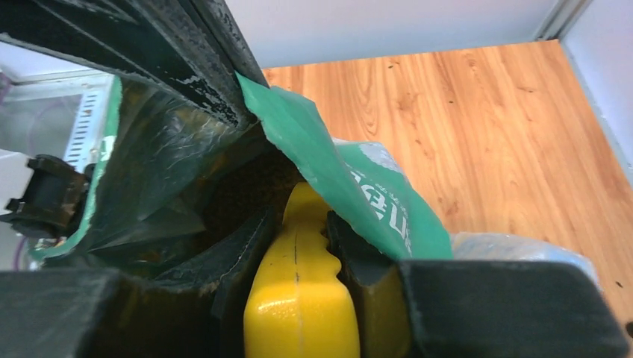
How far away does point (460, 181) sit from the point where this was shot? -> 18 inches
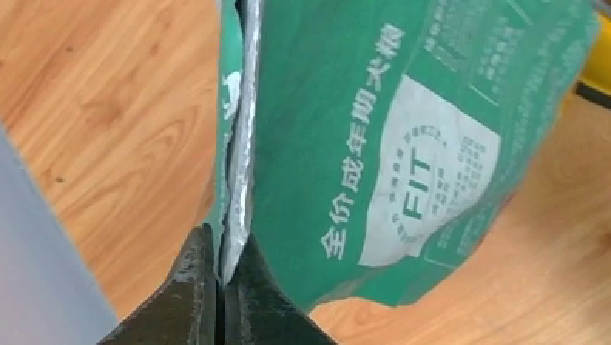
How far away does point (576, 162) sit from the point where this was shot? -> 17 inches
